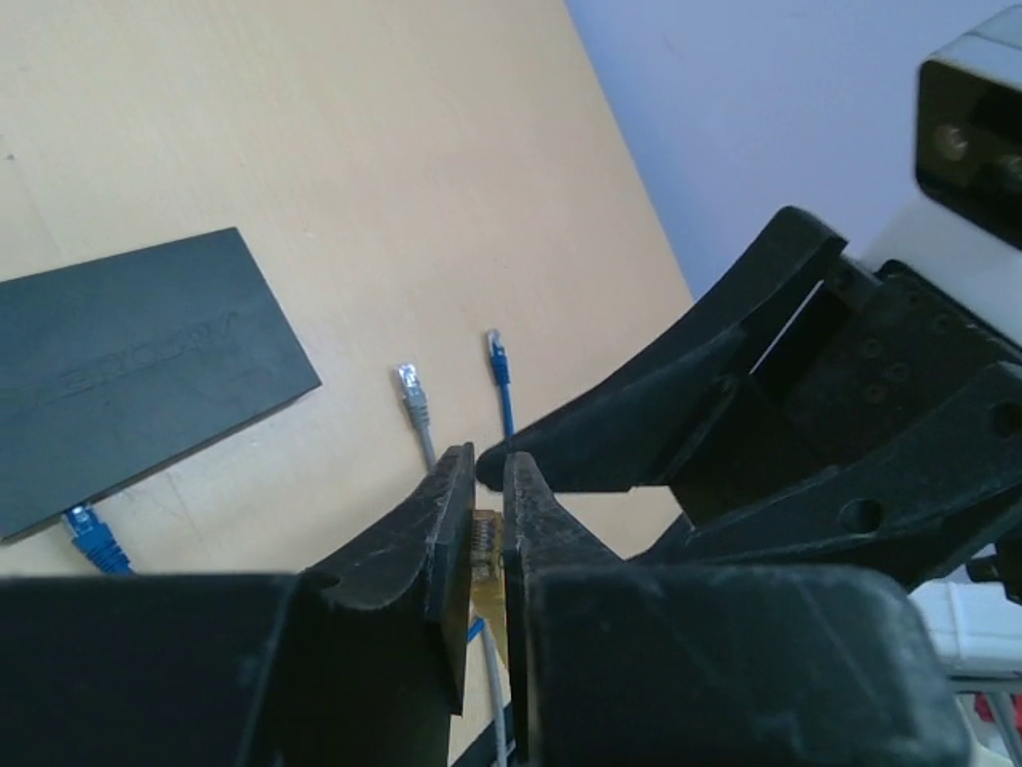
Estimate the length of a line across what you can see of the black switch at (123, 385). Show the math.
Physical span: about 10.0 cm
Edges: (65, 269), (164, 467)
Apparent span = sqrt((164 - 65)^2 + (467 - 269)^2) = 221 px
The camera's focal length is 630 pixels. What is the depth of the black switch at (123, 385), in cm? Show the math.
Distance = focal length * physical span / apparent span = 630 * 10.0 / 221 = 28.5 cm
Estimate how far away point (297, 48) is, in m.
0.436
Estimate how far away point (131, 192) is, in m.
0.332
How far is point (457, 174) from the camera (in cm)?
51.5
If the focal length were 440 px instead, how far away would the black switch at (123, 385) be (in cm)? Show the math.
Distance = focal length * physical span / apparent span = 440 * 10.0 / 221 = 19.9 cm
